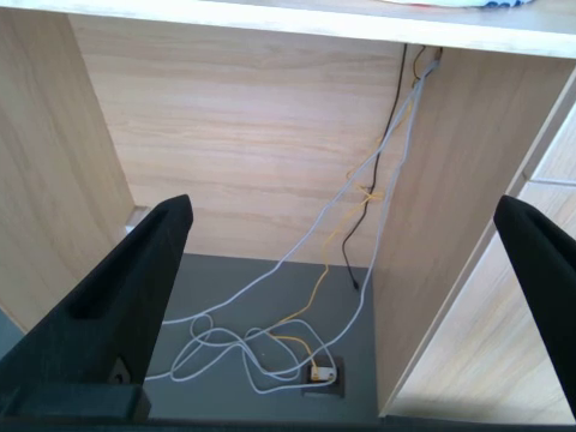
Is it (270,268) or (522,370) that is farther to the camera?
(270,268)

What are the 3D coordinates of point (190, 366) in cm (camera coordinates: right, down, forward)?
(-25.4, 39.6, 106.4)

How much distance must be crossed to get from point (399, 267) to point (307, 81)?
45.6cm

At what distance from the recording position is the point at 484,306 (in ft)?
1.808

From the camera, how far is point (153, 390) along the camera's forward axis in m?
1.036

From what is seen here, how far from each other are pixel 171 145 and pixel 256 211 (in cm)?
28.6

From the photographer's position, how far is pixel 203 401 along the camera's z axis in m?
1.011

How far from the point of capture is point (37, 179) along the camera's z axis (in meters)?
0.780

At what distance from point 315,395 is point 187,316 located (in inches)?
16.44

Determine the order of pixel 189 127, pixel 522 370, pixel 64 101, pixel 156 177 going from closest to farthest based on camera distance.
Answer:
pixel 522 370 → pixel 64 101 → pixel 189 127 → pixel 156 177

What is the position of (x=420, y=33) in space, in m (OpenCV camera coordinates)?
(0.108, -0.148, 0.317)

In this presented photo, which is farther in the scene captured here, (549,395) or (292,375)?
(292,375)

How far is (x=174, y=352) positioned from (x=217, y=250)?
1.091ft

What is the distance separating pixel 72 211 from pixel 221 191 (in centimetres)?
35.7

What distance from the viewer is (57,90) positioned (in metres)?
0.819

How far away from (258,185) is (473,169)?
2.077 feet

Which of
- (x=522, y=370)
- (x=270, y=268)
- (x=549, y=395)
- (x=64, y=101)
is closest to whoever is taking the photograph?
(x=522, y=370)

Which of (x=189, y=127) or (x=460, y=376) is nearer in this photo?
(x=460, y=376)

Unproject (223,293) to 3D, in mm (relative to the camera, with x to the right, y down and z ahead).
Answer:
(-187, 230, 1198)

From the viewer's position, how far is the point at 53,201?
82.5 cm

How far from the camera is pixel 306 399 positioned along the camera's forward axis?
1.006 meters

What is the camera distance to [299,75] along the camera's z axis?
84.3 cm

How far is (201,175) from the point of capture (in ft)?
3.522
